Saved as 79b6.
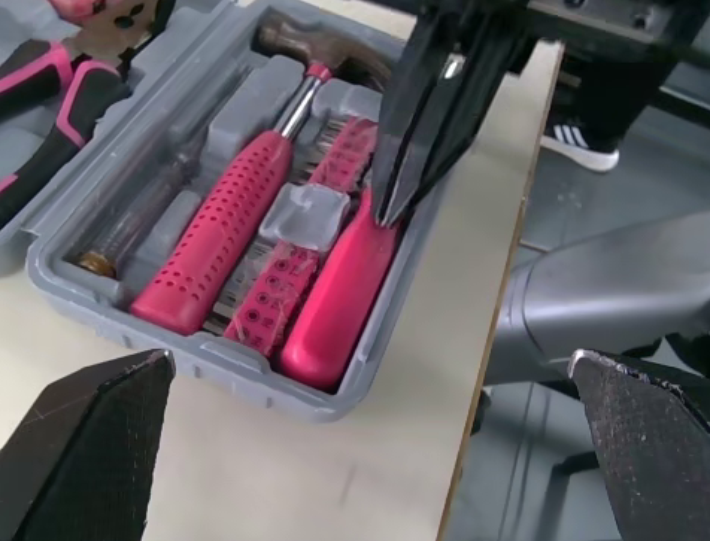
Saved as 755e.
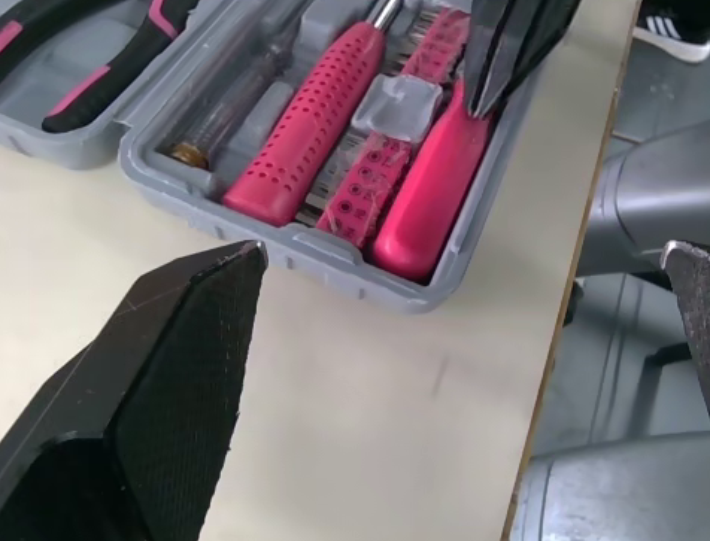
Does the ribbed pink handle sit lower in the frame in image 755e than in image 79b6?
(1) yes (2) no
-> (2) no
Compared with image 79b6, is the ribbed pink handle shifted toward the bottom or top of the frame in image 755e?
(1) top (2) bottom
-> (1) top
